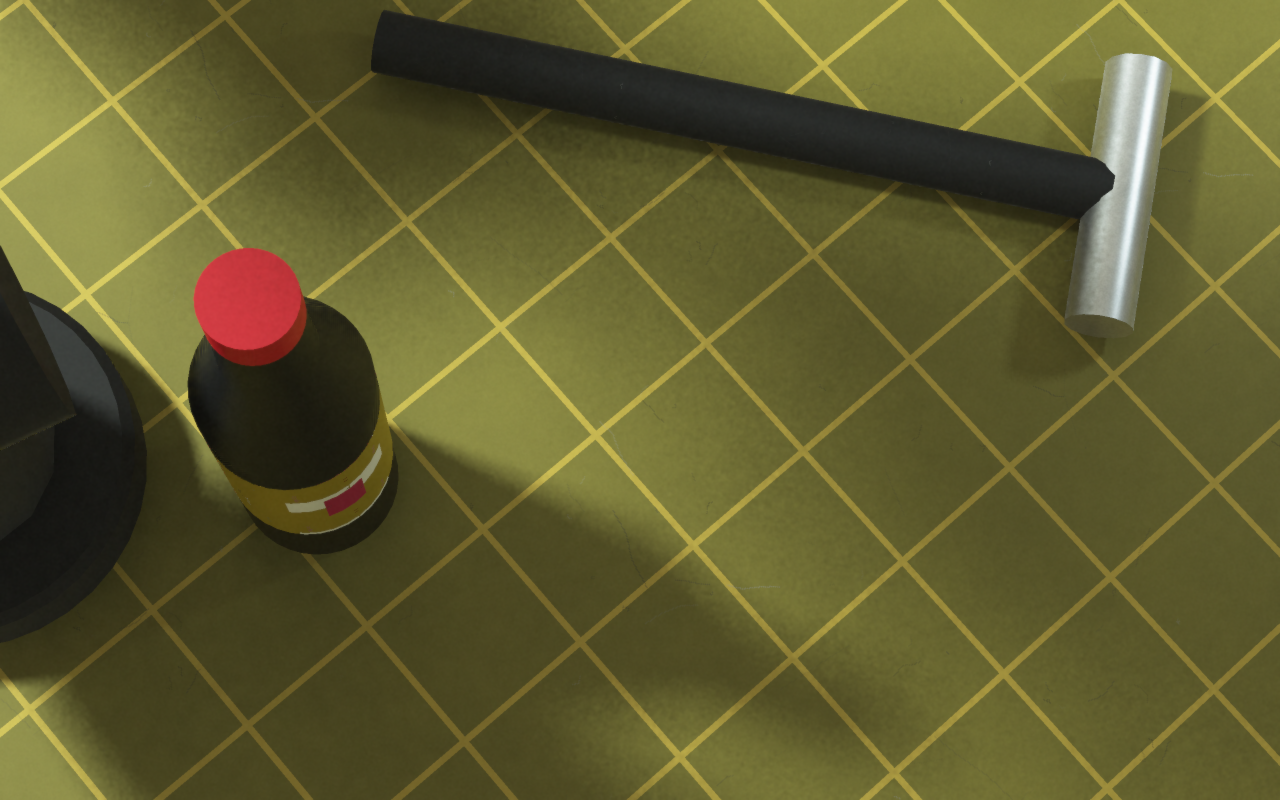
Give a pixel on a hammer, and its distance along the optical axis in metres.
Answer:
(844, 138), 0.877 metres

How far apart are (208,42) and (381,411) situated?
0.222 m

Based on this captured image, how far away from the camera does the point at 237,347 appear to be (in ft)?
2.070

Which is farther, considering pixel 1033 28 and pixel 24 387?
pixel 1033 28

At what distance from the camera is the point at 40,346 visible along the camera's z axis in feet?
2.274

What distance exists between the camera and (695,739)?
0.840 meters

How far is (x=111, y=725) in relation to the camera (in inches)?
32.71

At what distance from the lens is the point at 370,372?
72.3cm

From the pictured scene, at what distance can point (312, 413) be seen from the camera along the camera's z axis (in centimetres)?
69.6

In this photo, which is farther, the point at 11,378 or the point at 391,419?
the point at 391,419

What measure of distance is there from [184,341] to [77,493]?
0.082 metres

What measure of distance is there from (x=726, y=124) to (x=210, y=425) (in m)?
0.265

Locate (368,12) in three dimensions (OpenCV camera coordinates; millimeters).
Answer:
(-109, -156, 907)

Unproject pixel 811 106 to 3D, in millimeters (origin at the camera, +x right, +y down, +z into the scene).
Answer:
(67, -115, 880)

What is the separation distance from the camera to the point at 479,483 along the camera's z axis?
2.823ft

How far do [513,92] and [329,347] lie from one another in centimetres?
21.9

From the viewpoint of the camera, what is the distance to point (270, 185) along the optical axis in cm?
88.6

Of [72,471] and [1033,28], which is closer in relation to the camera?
[72,471]
